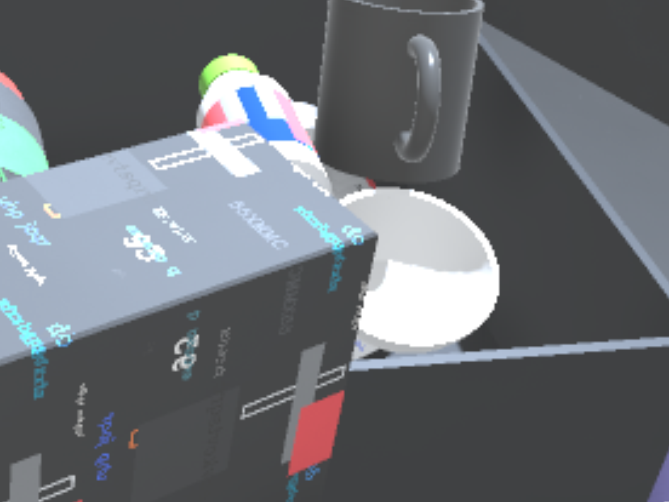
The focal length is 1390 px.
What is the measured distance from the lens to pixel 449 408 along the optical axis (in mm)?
509

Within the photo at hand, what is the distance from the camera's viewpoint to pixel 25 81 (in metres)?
0.711

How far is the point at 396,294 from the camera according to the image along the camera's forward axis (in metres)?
0.609

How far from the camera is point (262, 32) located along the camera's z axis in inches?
28.92

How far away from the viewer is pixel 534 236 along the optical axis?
2.143ft

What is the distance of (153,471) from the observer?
1.037 ft
